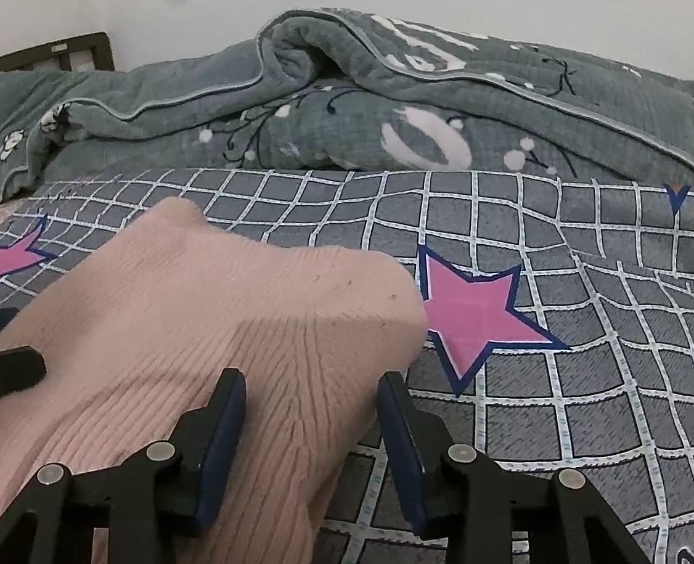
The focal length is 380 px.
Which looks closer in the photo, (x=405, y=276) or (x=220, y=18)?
(x=405, y=276)

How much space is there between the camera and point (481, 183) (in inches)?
12.49

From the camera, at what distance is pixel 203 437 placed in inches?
3.23

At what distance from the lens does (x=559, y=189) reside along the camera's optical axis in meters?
0.31

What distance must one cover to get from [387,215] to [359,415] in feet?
0.70

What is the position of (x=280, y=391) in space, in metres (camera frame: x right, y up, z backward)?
(-0.022, -0.037, -0.124)

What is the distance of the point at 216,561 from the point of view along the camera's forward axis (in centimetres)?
7.3

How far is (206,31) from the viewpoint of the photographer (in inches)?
30.35

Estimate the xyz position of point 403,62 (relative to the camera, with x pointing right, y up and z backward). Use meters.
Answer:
(0.072, 0.259, -0.394)

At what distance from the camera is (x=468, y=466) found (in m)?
0.07

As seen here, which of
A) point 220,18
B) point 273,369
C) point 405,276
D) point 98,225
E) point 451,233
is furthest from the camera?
point 220,18

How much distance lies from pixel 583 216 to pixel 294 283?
0.28m

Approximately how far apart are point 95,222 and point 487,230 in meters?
0.40

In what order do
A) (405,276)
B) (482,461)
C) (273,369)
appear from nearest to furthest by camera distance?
(482,461)
(273,369)
(405,276)

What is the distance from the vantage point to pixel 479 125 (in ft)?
1.15

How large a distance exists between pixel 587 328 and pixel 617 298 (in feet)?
0.16

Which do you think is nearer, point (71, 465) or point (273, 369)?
point (71, 465)

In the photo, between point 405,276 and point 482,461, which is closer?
point 482,461

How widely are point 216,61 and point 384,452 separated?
0.55 meters

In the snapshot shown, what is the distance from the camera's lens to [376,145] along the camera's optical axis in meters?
0.38

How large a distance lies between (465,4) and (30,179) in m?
0.87

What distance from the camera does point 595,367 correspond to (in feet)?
0.58

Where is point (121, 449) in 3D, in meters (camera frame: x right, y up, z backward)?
(-0.070, -0.054, -0.096)
